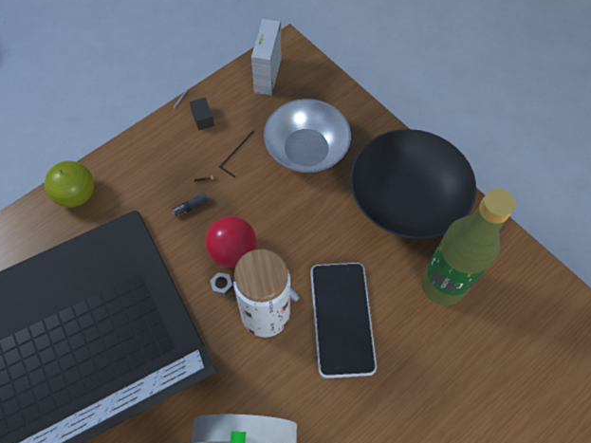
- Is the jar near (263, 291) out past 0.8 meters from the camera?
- No.
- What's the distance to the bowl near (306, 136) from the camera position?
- 0.886 meters from the camera.
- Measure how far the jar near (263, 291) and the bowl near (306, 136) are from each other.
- Just about 0.331 meters.
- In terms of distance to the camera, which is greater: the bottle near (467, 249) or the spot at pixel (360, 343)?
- The spot at pixel (360, 343) is deeper.
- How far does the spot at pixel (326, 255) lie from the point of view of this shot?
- Close to 0.807 meters.
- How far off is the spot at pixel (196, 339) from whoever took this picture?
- Around 0.742 meters.
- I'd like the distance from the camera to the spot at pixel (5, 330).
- Around 0.744 meters.
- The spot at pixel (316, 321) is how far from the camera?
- Roughly 0.758 meters.
